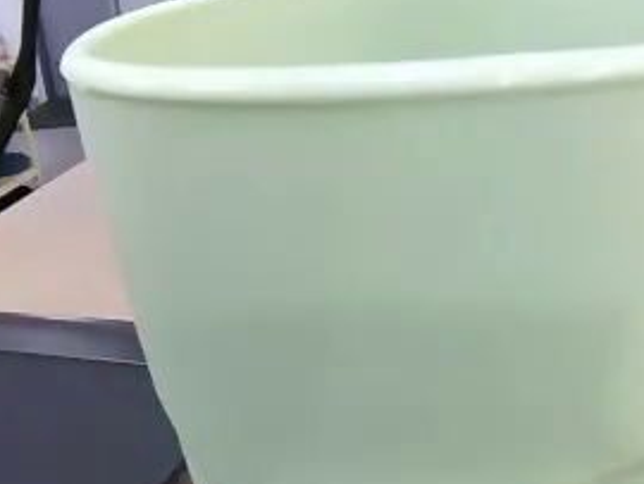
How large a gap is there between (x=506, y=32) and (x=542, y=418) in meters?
0.070

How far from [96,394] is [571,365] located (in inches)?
12.03

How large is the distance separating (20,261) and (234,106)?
48.3 centimetres

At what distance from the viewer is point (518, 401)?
2.69 inches

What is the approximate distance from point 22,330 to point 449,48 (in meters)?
0.320

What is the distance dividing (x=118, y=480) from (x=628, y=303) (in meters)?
0.259

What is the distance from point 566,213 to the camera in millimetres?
60

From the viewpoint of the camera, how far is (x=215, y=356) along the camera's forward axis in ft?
0.245

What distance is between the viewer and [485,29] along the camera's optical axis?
0.405ft

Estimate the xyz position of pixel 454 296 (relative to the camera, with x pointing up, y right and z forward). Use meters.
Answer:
(-0.004, 0.010, 0.063)

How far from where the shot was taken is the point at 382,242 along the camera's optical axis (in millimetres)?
62

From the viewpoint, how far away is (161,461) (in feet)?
0.981

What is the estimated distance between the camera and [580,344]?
0.066 meters

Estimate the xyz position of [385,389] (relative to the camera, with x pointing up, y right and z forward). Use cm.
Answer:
(-1.2, 0.5, 6.9)

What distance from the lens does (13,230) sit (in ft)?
1.843

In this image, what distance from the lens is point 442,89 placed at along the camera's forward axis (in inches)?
2.22

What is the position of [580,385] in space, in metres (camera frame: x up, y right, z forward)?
(-0.012, 0.021, 0.068)
